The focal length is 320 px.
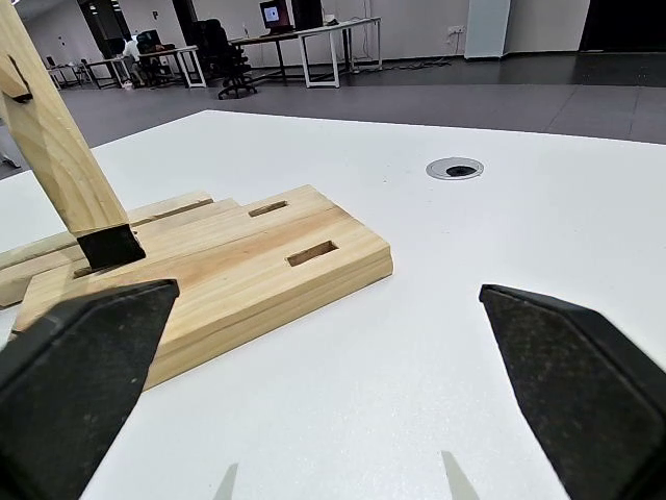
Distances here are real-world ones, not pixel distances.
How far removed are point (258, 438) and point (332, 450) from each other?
0.116 ft

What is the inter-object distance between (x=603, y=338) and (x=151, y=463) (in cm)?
17.5

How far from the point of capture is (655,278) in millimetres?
190

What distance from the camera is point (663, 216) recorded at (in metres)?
0.236

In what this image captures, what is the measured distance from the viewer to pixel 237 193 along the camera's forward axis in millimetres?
371

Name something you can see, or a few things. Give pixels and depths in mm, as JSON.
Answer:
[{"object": "board", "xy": [251, 271], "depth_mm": 207}]

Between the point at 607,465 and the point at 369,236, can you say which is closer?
the point at 607,465

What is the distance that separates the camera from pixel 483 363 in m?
0.163

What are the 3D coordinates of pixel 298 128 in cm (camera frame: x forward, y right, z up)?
(55.4, -5.9, 24.5)

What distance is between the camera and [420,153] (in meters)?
0.390

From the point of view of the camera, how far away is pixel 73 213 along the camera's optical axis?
0.214m

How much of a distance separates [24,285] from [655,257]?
1.483 ft

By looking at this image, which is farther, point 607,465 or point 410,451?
point 410,451

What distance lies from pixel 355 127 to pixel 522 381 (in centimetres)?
50.7

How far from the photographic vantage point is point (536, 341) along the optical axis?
0.072 meters

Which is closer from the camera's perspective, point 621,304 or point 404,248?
point 621,304

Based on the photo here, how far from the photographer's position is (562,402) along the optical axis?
0.064 metres

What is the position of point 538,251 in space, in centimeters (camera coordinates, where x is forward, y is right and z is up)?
(22.4, 14.6, 1.2)
